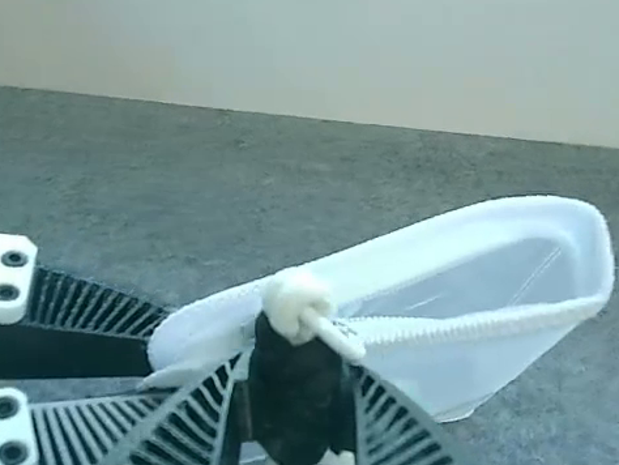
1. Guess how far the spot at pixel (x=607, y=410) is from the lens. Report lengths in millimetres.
321
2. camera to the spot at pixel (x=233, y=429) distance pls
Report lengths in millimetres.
106
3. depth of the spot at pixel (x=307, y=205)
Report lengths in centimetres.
48.1
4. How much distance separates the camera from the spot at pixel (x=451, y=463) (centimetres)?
8.7
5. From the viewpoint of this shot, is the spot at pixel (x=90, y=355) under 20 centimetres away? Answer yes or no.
yes
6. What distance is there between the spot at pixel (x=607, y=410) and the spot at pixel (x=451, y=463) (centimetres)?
28.3
